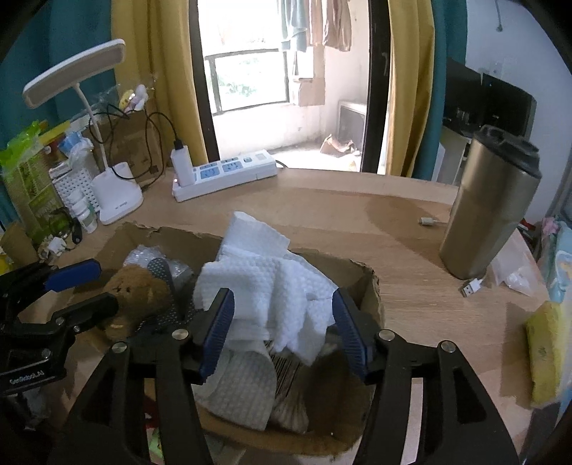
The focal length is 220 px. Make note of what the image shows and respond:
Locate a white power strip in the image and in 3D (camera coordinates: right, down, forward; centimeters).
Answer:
(228,175), at (-9.1, -9.8, 35.6)

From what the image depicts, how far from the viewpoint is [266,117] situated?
204.1 cm

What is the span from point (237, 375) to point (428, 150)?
1.021 metres

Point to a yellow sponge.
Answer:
(546,350)

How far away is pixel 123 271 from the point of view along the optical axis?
0.510ft

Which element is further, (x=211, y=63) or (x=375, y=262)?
(x=211, y=63)

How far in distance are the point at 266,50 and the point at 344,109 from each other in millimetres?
1037

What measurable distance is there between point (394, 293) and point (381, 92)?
1.055m

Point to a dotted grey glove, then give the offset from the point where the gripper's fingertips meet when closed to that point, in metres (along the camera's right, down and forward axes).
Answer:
(159, 268), offset (-0.118, -0.004, 0.055)

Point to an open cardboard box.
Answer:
(371, 285)

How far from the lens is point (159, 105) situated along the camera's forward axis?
1.362ft

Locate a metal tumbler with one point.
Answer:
(489,204)

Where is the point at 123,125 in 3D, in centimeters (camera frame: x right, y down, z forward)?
(-31.6, -21.6, 31.3)

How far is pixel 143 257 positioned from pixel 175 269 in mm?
38

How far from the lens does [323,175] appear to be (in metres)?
0.380

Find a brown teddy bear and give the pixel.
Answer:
(137,289)

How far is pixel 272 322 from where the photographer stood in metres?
0.139

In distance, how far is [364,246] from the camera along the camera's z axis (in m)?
0.251

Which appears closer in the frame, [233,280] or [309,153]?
[233,280]

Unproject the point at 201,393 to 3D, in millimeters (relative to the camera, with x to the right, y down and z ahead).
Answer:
(-51, 100, 104)

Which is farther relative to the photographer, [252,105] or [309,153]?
[309,153]

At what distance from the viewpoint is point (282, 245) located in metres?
0.151

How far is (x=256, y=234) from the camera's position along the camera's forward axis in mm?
152
